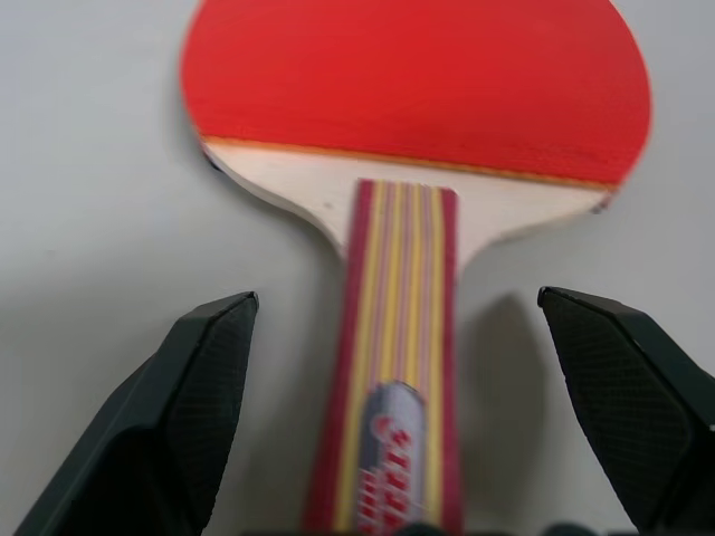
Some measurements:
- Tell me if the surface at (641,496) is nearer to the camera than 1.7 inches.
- No
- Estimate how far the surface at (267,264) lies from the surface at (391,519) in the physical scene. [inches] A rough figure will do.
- About 3 inches
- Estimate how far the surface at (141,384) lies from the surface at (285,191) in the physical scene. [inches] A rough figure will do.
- About 2 inches
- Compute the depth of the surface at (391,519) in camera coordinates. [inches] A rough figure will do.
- About 3 inches
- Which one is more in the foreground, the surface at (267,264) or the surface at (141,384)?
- The surface at (141,384)
